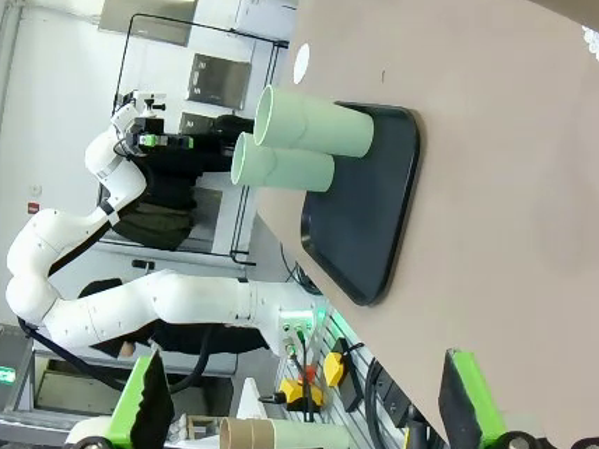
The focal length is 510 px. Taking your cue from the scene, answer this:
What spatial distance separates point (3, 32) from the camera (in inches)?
138.41

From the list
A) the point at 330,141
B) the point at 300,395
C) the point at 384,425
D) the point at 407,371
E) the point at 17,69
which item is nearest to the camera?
the point at 407,371

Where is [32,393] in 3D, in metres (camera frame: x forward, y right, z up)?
(4.597, -2.780, -1.775)

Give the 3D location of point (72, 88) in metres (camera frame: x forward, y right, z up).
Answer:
(3.994, -1.970, 1.177)

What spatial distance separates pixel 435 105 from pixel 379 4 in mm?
279

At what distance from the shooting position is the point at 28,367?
441.4 cm

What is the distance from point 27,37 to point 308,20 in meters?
3.770

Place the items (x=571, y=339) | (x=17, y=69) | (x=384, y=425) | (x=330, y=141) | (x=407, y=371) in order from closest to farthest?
(x=571, y=339) < (x=407, y=371) < (x=330, y=141) < (x=384, y=425) < (x=17, y=69)

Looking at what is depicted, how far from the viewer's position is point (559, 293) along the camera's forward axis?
1.194ft

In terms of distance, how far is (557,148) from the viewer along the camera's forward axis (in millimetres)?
384

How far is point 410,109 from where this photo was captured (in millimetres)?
627

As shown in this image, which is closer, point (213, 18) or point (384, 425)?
point (384, 425)

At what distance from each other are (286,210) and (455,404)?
3.164ft

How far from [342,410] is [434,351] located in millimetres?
557

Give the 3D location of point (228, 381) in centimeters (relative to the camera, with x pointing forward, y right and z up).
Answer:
(502.5, -72.5, -161.4)

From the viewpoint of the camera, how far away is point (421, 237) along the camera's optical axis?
570 mm

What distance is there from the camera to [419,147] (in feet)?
1.942

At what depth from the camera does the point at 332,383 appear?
994 millimetres

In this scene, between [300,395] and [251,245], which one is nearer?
[300,395]

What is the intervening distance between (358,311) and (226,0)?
4.095 metres

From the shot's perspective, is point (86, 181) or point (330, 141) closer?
point (330, 141)

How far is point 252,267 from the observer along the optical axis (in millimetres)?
4535

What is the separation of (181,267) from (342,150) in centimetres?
405.4
